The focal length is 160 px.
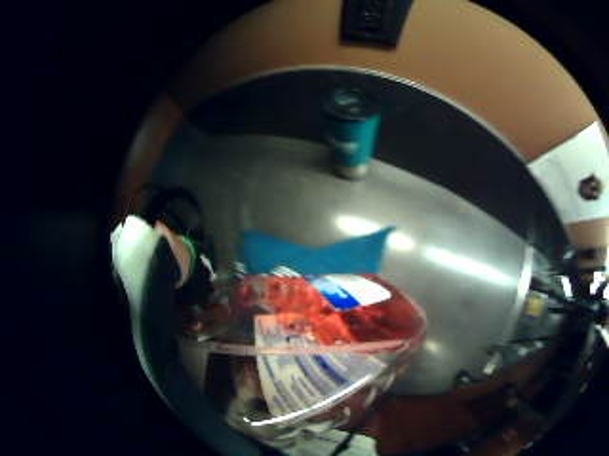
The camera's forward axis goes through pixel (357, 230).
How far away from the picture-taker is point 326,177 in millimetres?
349

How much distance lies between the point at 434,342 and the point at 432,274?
193mm

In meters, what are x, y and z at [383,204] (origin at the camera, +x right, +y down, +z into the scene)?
(0.059, -0.058, 0.346)

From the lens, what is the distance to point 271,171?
354 mm

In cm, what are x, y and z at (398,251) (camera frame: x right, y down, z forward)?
(9.1, 4.8, 33.2)

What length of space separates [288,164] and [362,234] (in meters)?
0.26

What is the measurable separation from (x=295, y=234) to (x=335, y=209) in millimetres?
103

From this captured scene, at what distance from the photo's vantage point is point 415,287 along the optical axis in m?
0.32

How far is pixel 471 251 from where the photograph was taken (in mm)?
340

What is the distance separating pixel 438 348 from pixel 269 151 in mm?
720

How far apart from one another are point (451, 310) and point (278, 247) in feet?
1.45

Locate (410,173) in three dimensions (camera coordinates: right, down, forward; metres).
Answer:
(0.133, -0.141, 0.362)

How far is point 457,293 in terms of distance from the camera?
1.057 feet

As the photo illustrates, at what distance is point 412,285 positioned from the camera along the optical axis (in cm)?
32.2

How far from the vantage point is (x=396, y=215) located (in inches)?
13.50

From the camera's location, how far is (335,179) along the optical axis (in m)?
0.35

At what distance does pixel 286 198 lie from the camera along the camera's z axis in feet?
1.12

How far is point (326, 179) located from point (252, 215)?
8.05 inches
